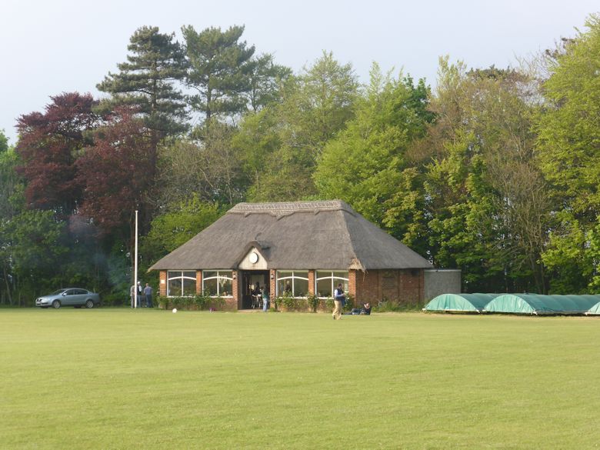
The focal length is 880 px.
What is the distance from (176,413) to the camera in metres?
13.6

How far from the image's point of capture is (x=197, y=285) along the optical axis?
181ft

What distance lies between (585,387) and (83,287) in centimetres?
5750

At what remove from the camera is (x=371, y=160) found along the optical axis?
60188 mm

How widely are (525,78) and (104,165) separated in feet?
100

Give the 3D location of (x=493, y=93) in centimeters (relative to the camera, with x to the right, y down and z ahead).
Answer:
(1269, -863, 5769)

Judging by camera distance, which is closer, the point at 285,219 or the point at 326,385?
the point at 326,385

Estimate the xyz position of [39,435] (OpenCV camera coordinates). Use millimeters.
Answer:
(-3580, 2887, 12094)

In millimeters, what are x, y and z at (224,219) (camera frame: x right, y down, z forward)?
(-5074, -361, 58906)

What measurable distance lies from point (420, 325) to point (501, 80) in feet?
95.9

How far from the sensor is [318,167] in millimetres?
65625

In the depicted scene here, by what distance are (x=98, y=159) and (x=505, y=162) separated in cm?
2949

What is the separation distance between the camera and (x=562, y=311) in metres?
42.7

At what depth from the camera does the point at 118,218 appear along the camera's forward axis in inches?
2562

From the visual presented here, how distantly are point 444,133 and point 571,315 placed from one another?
20.7 m

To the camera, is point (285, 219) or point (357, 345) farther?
point (285, 219)

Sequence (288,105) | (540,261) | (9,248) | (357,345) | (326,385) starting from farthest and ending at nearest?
(288,105), (9,248), (540,261), (357,345), (326,385)

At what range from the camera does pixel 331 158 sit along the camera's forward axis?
62.5 m

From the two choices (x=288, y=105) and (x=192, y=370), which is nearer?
(x=192, y=370)

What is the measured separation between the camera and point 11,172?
68000 millimetres

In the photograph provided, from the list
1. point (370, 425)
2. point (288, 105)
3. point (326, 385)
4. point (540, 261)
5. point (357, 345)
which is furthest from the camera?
point (288, 105)

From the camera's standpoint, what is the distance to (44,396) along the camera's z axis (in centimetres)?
1520

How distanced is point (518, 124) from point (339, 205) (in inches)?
502
